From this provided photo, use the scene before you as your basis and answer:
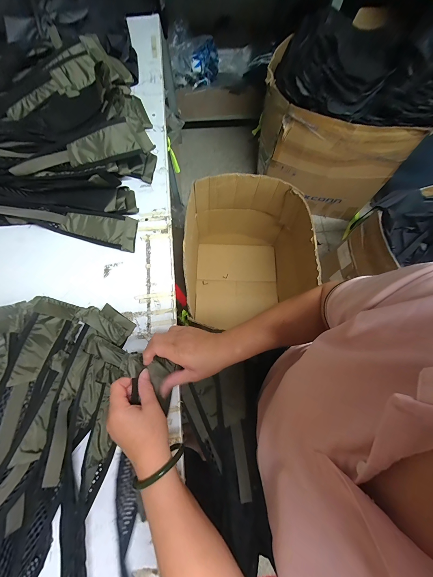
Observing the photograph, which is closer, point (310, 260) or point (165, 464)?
point (165, 464)

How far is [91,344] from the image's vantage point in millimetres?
428

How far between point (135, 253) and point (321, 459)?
0.479 metres

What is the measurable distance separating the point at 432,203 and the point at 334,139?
42.1 cm

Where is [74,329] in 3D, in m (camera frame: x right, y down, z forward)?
(-0.275, 0.080, 0.448)

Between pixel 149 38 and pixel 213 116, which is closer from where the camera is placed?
pixel 149 38

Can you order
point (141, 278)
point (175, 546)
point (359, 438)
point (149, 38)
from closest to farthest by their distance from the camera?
point (359, 438) → point (175, 546) → point (141, 278) → point (149, 38)

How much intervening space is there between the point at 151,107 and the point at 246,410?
2.569ft

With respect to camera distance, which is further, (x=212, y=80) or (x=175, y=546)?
(x=212, y=80)

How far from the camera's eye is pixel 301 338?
1.282 feet

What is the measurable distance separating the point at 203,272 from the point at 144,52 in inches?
33.39

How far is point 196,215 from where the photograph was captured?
1.061m

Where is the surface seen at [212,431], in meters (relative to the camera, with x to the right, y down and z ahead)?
(-0.008, 0.279, 0.449)

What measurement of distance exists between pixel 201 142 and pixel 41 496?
1.668m

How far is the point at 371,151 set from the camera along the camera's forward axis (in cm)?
92.4

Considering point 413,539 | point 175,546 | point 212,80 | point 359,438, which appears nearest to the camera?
point 413,539

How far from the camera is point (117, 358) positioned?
444mm

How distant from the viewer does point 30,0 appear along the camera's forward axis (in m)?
0.580

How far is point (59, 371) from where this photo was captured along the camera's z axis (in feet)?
1.327

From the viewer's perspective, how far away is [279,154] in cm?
103.9

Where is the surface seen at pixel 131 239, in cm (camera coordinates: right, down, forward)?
(-19.0, -11.1, 51.6)

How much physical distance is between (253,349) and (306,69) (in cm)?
94.5

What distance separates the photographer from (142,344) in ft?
1.518
